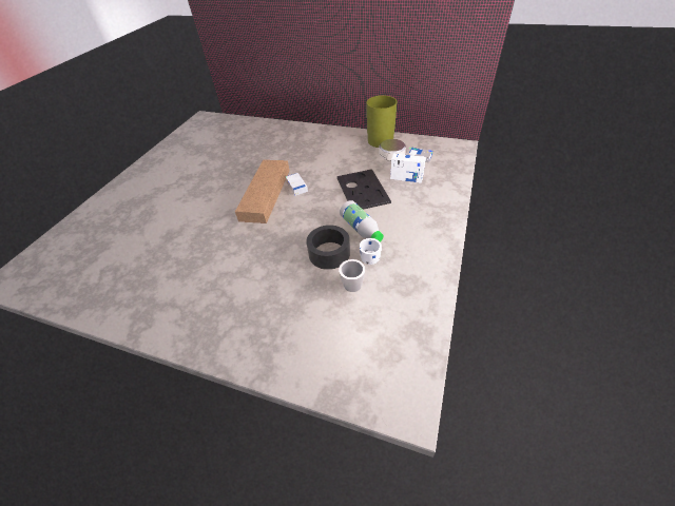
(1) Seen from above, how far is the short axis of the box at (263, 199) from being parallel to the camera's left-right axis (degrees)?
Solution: around 13 degrees
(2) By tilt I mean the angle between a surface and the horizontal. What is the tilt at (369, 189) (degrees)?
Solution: around 1 degree
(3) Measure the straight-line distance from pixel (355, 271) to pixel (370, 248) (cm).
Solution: around 9.4 cm
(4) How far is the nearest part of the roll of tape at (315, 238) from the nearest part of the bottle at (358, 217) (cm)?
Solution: around 3.6 cm
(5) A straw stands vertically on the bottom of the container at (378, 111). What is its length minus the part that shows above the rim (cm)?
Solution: around 13.5 cm
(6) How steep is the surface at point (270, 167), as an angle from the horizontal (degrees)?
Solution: around 0 degrees
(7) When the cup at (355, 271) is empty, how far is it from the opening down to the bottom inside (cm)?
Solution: around 5.0 cm
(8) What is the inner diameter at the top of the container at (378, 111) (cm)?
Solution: around 9.0 cm
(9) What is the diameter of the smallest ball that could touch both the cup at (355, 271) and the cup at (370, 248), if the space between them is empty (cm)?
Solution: around 4.1 cm
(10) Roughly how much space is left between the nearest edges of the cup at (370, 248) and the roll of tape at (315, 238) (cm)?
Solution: around 2.4 cm
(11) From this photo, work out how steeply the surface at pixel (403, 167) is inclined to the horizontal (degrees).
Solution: around 90 degrees
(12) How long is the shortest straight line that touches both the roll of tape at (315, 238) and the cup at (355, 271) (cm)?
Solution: around 3.5 cm
